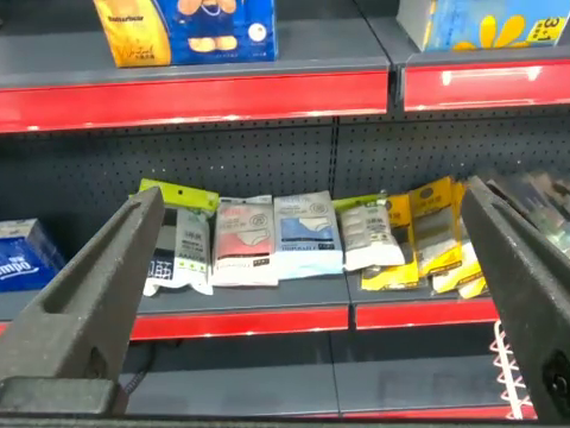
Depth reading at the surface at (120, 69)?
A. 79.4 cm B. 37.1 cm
B.
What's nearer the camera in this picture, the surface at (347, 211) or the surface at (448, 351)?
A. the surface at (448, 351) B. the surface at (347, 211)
B.
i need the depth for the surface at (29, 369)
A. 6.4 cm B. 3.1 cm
A.
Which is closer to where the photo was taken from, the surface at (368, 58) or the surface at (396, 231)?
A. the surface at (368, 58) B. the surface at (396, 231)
A.
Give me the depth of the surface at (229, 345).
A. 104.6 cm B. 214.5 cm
A.
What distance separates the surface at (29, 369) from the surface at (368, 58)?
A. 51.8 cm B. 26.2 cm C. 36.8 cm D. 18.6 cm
C.
